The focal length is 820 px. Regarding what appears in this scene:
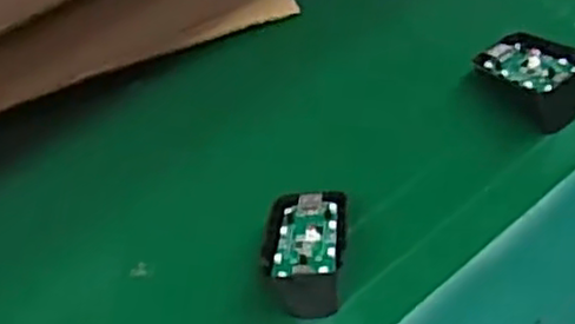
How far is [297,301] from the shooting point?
1.385 ft

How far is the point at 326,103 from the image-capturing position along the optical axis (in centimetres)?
52.6

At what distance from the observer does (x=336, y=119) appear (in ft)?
1.694

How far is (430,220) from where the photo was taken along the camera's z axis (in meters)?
0.457

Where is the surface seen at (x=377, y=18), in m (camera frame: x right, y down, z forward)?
(0.061, -0.097, 0.554)

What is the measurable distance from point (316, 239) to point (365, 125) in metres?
0.105

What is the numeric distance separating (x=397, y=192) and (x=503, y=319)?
10.6cm

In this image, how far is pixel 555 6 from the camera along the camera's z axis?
1.794 feet

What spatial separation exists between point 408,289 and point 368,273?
0.024m

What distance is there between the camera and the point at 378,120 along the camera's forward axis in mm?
506

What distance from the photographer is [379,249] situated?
45.5 centimetres

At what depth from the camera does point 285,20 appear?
0.573 m

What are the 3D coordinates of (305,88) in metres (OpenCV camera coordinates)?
(0.013, -0.047, 0.536)

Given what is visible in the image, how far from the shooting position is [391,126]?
50.1 centimetres

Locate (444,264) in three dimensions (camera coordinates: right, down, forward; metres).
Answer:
(0.086, 0.056, 0.441)

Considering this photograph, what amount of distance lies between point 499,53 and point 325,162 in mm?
126
